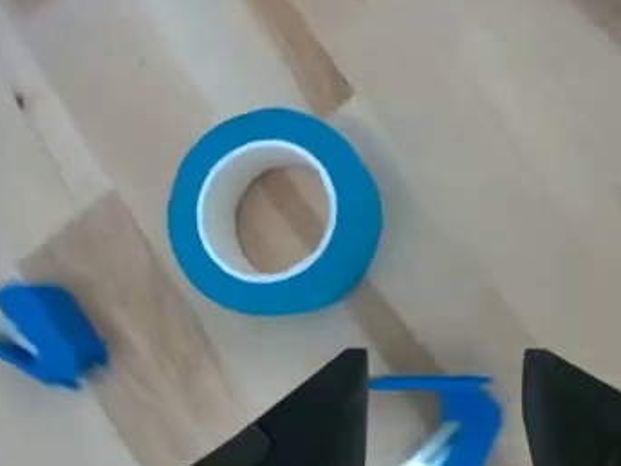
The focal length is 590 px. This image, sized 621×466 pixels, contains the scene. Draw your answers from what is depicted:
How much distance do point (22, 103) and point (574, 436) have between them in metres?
0.223

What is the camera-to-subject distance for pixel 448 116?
7.45 inches

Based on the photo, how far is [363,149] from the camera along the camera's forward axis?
19.5 cm

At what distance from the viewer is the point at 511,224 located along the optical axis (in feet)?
0.588

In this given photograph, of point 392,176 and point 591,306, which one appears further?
point 392,176

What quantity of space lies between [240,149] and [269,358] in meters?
0.069

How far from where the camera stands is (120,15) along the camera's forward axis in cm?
22.6

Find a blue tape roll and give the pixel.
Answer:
(275, 210)

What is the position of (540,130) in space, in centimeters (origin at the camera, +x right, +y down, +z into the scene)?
(7.3, -3.3, 18.0)

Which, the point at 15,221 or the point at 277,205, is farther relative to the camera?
the point at 15,221

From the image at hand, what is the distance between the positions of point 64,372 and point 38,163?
0.078 meters

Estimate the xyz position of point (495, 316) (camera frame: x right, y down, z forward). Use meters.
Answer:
(0.058, 0.026, 0.177)

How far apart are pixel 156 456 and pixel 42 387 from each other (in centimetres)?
4.9

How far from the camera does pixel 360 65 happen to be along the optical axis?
19.9cm

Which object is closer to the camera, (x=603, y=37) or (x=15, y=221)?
(x=603, y=37)

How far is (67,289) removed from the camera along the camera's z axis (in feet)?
0.717

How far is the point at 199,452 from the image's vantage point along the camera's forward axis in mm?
199

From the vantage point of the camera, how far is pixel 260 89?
20.8 centimetres
